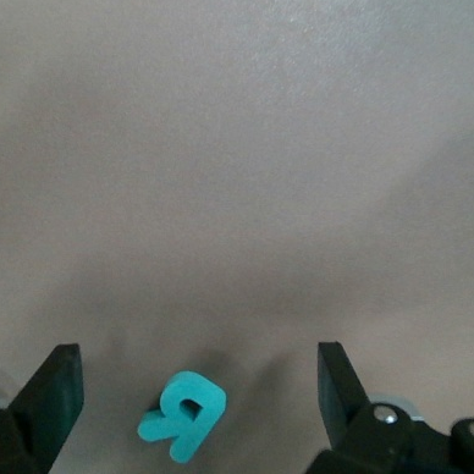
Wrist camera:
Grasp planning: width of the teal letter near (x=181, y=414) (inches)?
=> Looks like 1.0 in.
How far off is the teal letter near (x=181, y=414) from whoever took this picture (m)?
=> It's about 0.195 m away.
